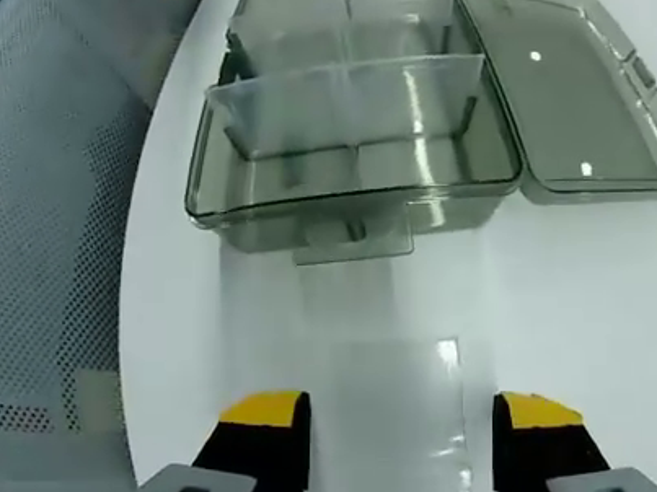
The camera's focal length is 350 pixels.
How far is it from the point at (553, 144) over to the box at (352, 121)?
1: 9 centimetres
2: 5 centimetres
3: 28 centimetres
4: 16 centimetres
1: 9 centimetres

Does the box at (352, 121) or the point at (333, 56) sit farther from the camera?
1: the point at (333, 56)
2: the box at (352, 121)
1: the point at (333, 56)

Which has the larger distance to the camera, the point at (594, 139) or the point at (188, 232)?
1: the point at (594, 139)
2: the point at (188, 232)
2: the point at (188, 232)

